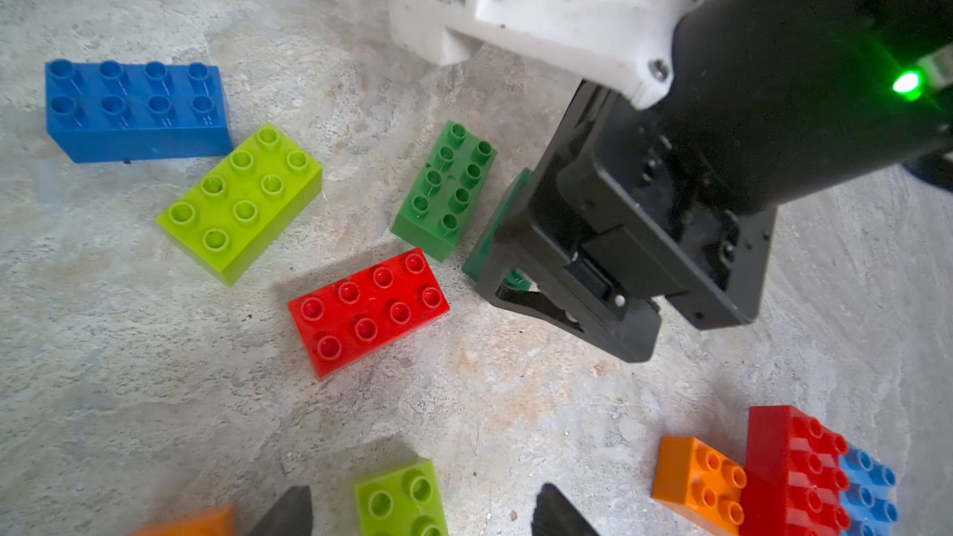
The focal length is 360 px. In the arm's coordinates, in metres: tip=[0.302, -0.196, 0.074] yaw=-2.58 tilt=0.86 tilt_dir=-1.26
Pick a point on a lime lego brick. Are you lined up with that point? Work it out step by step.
Lime lego brick: pixel (244, 203)
Spot straight below the gripper: (390, 478)
Offset right in the image ≈ -0.064 m
Offset up in the image ≈ 0.096 m
Image right, in the arm's axes = (cos(yaw), sin(yaw)) = (cos(-2.58), sin(-2.58)) = (-0.846, -0.533)
Image up, in the arm's axes = (-sin(yaw), cos(yaw)) = (0.533, -0.846)
Move = offset right × image right + offset up × image up = -0.064 × (-0.846, -0.533) + 0.096 × (0.533, -0.846) = (0.105, -0.047) m
Target = tip + move = (0.302, -0.196) + (0.105, -0.047) = (0.407, -0.243) m
Distance to move = √(0.105² + (-0.047)²) = 0.115 m
Lined up (within 0.02 m)? 0.115 ≥ 0.02, so no
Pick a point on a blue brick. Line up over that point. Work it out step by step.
Blue brick: pixel (120, 110)
Spot straight below the gripper: (390, 478)
Offset right in the image ≈ -0.113 m
Offset up in the image ≈ 0.125 m
Image right, in the arm's axes = (cos(yaw), sin(yaw)) = (cos(-2.58), sin(-2.58)) = (-0.846, -0.533)
Image up, in the arm's axes = (-sin(yaw), cos(yaw)) = (0.533, -0.846)
Move = offset right × image right + offset up × image up = -0.113 × (-0.846, -0.533) + 0.125 × (0.533, -0.846) = (0.162, -0.046) m
Target = tip + move = (0.302, -0.196) + (0.162, -0.046) = (0.464, -0.242) m
Distance to move = √(0.162² + (-0.046)²) = 0.168 m
Lined up before moving (within 0.02 m)? 0.168 ≥ 0.02, so no
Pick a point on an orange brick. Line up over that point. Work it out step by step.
Orange brick: pixel (700, 481)
Spot straight below the gripper: (390, 478)
Offset right in the image ≈ 0.149 m
Offset up in the image ≈ -0.006 m
Image right, in the arm's axes = (cos(yaw), sin(yaw)) = (cos(-2.58), sin(-2.58)) = (-0.846, -0.533)
Image up, in the arm's axes = (-sin(yaw), cos(yaw)) = (0.533, -0.846)
Move = offset right × image right + offset up × image up = 0.149 × (-0.846, -0.533) + (-0.006) × (0.533, -0.846) = (-0.129, -0.074) m
Target = tip + move = (0.302, -0.196) + (-0.129, -0.074) = (0.173, -0.270) m
Distance to move = √((-0.129)² + (-0.074)²) = 0.149 m
Lined up before moving (within 0.02 m)? 0.149 ≥ 0.02, so no
